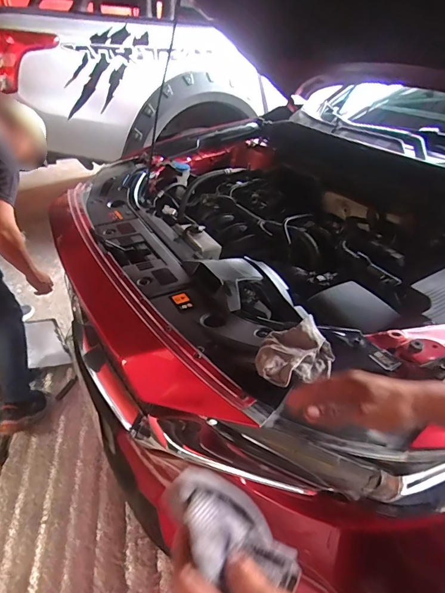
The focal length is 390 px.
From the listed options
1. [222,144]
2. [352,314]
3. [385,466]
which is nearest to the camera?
[385,466]

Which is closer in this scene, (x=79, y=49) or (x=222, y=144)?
(x=222, y=144)

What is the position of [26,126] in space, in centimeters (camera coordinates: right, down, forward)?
(-76.0, -66.1, 150.2)

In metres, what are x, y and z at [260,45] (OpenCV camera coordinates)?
(0.149, -0.985, 1.520)

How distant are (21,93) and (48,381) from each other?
1538 mm

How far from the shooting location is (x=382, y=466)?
0.548 metres

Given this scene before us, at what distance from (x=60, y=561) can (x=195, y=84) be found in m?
2.448

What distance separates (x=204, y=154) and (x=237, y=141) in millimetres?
163

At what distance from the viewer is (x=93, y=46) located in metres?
2.053

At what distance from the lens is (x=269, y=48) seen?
149.0cm

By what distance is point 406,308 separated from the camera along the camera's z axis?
0.882 meters

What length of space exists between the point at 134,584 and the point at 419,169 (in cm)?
152.8

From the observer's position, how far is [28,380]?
1.674 m

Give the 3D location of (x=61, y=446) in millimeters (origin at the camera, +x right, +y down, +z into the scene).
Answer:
(-656, 610, 1573)

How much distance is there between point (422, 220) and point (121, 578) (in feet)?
4.745

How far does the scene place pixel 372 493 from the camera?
23.02 inches

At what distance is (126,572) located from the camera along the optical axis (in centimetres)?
121.5

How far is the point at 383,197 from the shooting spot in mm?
1321

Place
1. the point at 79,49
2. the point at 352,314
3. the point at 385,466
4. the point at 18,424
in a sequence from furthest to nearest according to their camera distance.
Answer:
1. the point at 79,49
2. the point at 18,424
3. the point at 352,314
4. the point at 385,466

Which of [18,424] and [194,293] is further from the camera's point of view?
[18,424]

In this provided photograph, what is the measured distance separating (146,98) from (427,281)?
1983 mm

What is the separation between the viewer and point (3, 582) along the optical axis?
1.189 m

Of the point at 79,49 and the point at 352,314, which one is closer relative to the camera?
the point at 352,314
